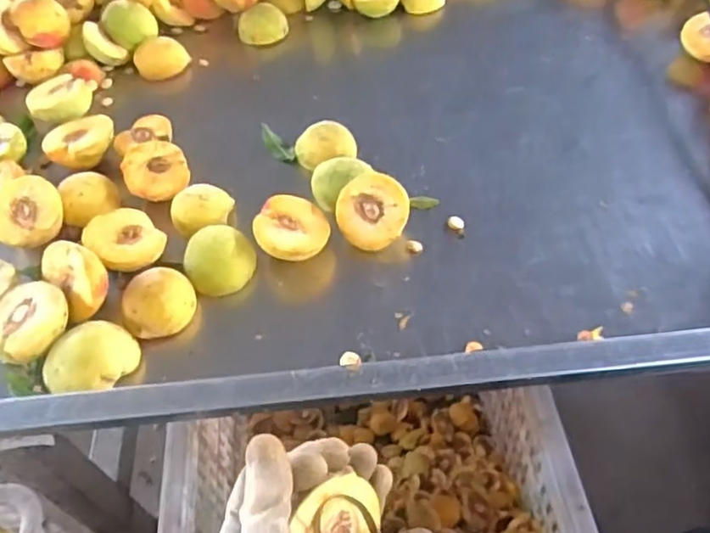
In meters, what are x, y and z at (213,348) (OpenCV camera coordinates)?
(-0.110, 0.064, 0.501)

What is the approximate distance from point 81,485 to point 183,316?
10.20 inches

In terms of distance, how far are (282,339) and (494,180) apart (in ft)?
0.810

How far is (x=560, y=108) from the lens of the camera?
64.9 cm

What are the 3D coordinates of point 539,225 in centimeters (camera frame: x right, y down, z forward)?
(16.0, -3.6, 55.6)

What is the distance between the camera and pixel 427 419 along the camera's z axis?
82.3 centimetres

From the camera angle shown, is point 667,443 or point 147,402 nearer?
point 147,402

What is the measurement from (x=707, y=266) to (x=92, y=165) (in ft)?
1.842

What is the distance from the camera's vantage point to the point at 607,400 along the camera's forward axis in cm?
91.1

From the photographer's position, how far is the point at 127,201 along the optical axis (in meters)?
0.637

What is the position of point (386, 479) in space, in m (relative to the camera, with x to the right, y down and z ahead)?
(0.017, 0.118, 0.357)

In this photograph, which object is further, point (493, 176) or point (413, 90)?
point (413, 90)

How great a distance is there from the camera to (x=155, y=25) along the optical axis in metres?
0.759

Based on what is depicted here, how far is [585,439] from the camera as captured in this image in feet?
2.967

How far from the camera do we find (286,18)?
30.59 inches

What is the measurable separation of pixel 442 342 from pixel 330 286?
108 millimetres

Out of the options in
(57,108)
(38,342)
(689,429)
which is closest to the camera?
(38,342)

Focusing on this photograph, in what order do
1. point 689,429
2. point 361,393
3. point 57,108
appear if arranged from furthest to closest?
point 689,429
point 57,108
point 361,393

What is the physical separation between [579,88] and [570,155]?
0.102 metres

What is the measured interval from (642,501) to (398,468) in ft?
1.167

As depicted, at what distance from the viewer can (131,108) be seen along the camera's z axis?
0.787m

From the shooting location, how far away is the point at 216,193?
1.880 feet

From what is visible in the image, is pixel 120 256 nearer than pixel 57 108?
Yes
